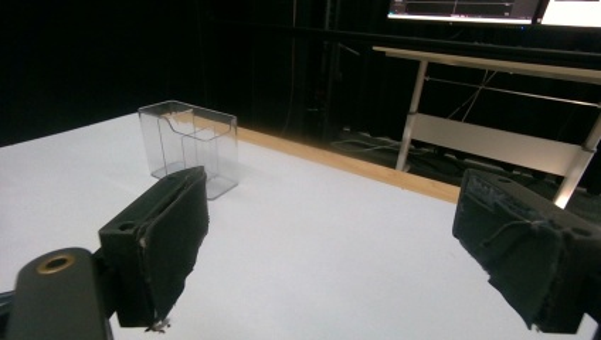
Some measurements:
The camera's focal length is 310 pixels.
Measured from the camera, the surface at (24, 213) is 36.2 centimetres away.
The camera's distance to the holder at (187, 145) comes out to 38.3 centimetres.
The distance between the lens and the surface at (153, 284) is 6.8 centimetres.
